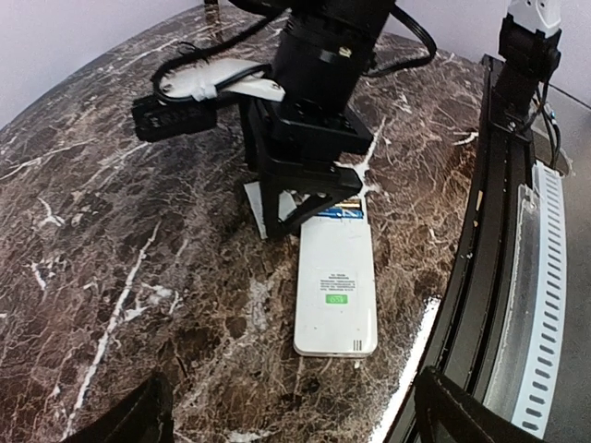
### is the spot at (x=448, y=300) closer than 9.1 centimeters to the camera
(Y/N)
N

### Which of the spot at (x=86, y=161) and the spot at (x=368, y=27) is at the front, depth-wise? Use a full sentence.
Between the spot at (x=368, y=27) and the spot at (x=86, y=161), the nearer to the camera turns out to be the spot at (x=368, y=27).

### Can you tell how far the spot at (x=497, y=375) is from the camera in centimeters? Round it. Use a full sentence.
The range from the camera to the spot at (x=497, y=375) is 18 centimeters.

